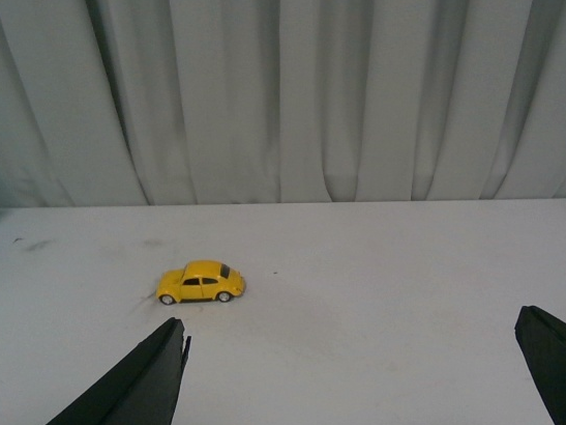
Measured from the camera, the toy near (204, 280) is 46.4 centimeters away.
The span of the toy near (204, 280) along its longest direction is 9.9 centimeters.
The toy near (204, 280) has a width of 4.6 centimeters.
